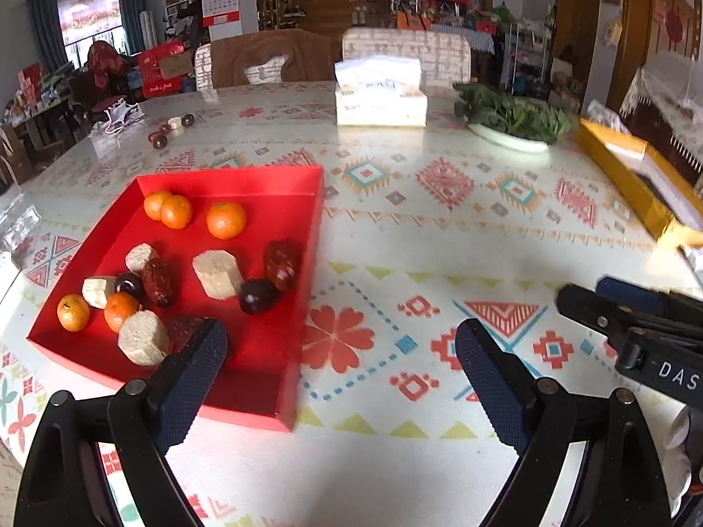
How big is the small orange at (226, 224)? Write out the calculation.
Actual size ~ 3.3 cm
Endpoints: (226, 202), (226, 239)
Apparent size = 239 - 202 = 37 px
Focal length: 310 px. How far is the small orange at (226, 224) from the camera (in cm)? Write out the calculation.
Depth = focal length * actual size / apparent size = 310 * 3.3 / 37 = 27.6 cm
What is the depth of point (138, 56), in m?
1.958
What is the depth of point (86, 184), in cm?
38.6
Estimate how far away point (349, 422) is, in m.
0.155
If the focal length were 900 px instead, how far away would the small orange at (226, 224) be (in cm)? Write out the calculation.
Depth = focal length * actual size / apparent size = 900 * 3.3 / 37 = 80.3 cm
